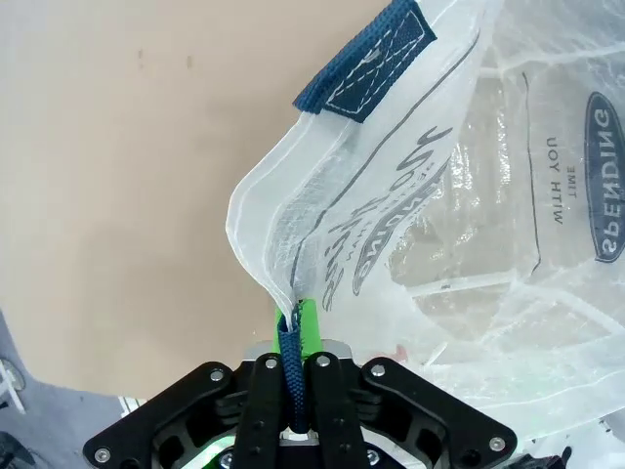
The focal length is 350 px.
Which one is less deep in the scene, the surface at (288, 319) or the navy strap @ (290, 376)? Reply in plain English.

Of the surface at (288, 319) and the navy strap @ (290, 376), the one in front from the camera's view is the navy strap @ (290, 376).

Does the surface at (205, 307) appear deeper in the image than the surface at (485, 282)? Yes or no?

yes

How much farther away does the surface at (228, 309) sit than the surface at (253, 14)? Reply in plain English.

Depth-wise, the surface at (228, 309) exceeds the surface at (253, 14) by 0.070 meters.

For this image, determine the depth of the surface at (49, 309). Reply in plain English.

The picture puts the surface at (49, 309) at a depth of 0.366 meters.

